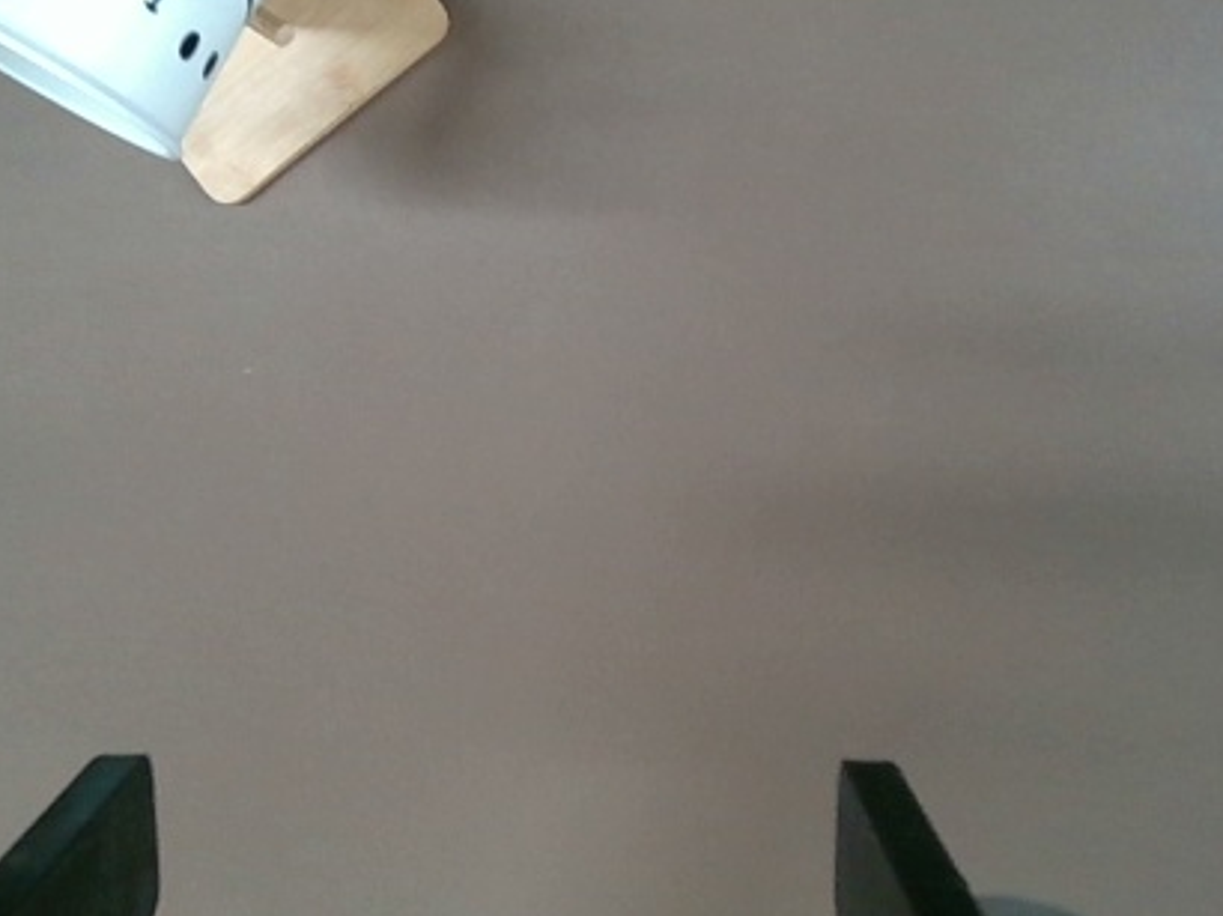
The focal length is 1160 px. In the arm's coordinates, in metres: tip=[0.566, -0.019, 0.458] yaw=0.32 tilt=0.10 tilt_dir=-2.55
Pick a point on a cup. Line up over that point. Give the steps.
Cup: pixel (120, 28)
Going straight down, the gripper lands at: (638, 400)
Error right in the image ≈ -0.132 m
Error up in the image ≈ 0.145 m
Image right, in the arm's axes = (cos(yaw), sin(yaw)) = (cos(0.32), sin(0.32)) = (0.949, 0.315)
Image up, in the arm's axes = (-sin(yaw), cos(yaw)) = (-0.315, 0.949)
Move = error right × image right + error up × image up = -0.132 × (0.949, 0.315) + 0.145 × (-0.315, 0.949) = (-0.171, 0.096) m
New position = tip + move = (0.566, -0.019) + (-0.171, 0.096) = (0.395, 0.077) m
Length of the move = √((-0.171)² + 0.096²) = 0.196 m
Lined up before the move (within 0.02 m)? 0.196 ≥ 0.02, so no
